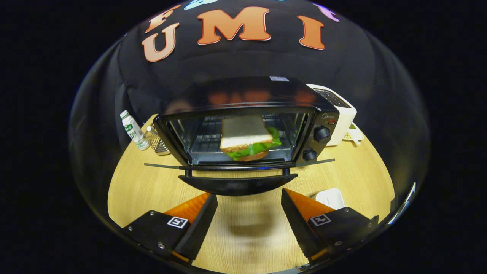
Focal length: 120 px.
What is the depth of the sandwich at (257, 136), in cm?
24.0
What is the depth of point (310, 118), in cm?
18.2
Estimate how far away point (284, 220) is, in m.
0.200
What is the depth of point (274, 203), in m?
0.236
